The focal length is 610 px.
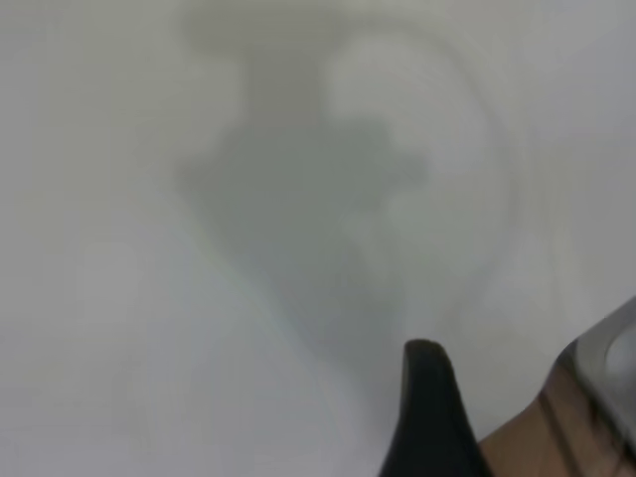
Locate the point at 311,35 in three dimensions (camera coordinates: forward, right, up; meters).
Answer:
(0.390, -0.008, 0.134)

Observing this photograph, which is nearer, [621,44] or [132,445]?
[621,44]

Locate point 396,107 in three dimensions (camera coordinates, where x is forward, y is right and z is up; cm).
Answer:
(40.6, 4.7, 9.2)

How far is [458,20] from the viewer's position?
1.278 ft

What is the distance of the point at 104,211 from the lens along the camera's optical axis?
42.2 cm

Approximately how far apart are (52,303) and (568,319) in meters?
0.379

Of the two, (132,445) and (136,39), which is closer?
(136,39)

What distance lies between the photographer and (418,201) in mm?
426

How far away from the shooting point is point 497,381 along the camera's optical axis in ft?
1.545

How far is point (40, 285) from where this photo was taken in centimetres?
43.8

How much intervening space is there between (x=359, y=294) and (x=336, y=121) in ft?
0.416

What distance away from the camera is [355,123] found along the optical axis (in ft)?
1.340

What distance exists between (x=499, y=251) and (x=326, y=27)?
0.645ft

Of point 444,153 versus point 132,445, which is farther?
point 132,445

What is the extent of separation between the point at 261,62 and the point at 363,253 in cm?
14.9

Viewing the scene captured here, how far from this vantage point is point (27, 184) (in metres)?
0.415

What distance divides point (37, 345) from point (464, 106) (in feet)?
1.147

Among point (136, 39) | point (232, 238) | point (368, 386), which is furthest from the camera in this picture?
point (368, 386)

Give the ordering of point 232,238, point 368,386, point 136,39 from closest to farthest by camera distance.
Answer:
point 136,39 → point 232,238 → point 368,386

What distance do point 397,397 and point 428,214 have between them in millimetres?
337

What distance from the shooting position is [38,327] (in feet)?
1.469

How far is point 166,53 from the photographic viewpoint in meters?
0.391

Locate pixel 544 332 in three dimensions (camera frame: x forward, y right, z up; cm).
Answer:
(46.0, 16.4, -6.5)
